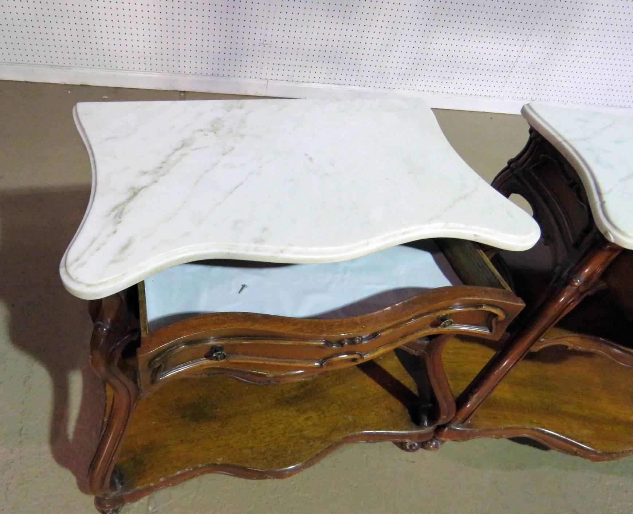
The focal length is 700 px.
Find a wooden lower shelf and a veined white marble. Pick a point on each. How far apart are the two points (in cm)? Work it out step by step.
Wooden lower shelf: at (265, 422), depth ≈ 111.7 cm
Veined white marble: at (272, 186), depth ≈ 91.4 cm
Gap in the image plane ≈ 35.5 cm
Depth gap = 111.7 - 91.4 = 20.3 cm
Distance = sqrt(gap in the image plane^2 + depth gap^2) = sqrt(35.5^2 + 20.3^2) = 40.9 cm
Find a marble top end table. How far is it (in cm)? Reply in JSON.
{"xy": [280, 281], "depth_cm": 96.9}
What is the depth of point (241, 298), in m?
0.94
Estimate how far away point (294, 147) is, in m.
0.98
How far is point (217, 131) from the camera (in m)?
0.99
